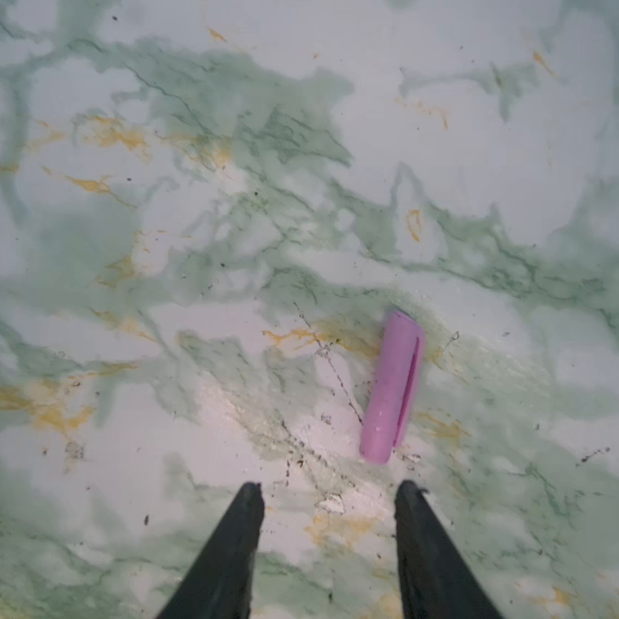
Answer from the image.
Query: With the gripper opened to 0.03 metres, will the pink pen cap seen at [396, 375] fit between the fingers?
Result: Yes
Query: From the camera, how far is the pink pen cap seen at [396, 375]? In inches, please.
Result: 5.7
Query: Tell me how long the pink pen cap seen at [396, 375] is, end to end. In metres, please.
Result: 0.059
